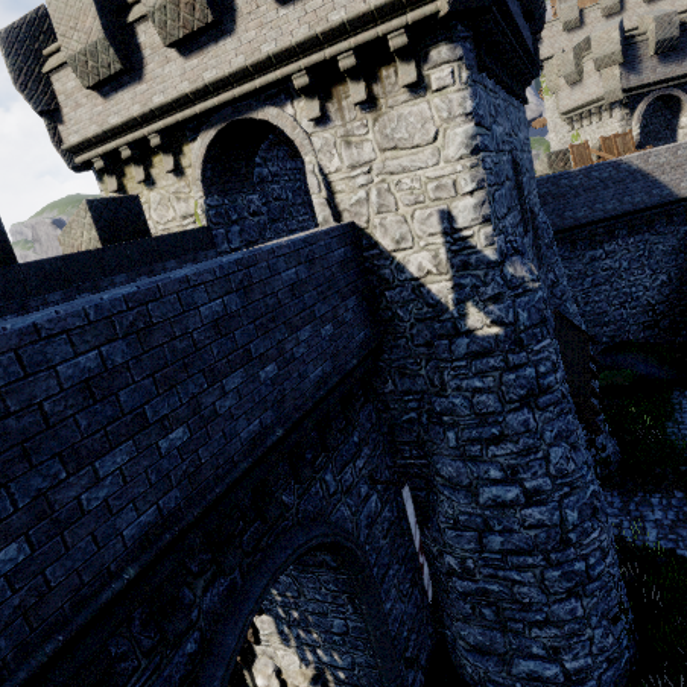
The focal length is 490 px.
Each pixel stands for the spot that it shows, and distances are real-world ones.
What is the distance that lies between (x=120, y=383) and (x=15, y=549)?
159 centimetres

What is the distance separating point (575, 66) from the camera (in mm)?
27203

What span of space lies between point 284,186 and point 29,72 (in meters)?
8.03

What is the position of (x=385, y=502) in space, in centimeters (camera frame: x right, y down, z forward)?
(95, 357, 1114)

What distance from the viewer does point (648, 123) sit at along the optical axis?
29.6 m

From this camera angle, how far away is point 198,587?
617 cm

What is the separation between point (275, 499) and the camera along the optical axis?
7.44 meters

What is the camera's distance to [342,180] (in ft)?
32.2

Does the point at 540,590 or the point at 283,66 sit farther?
the point at 540,590

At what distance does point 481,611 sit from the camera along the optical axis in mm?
11112

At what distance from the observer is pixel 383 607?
10.6 meters

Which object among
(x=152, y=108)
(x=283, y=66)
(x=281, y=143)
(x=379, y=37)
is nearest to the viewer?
(x=379, y=37)

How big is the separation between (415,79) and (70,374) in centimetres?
738

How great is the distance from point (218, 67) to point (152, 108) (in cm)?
195

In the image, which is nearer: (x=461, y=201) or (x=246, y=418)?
(x=246, y=418)

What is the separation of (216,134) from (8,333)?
8.06 metres

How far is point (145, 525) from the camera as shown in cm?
500

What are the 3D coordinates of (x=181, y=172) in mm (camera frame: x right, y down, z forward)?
(-3833, -4071, 11419)

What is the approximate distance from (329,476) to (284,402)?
250 centimetres

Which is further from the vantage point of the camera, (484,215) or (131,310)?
(484,215)

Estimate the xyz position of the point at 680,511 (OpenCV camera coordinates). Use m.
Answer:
(10.37, 5.14, 15.09)

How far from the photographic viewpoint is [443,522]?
11.0 meters

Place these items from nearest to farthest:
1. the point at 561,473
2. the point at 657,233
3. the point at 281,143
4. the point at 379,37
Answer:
the point at 379,37 → the point at 561,473 → the point at 281,143 → the point at 657,233
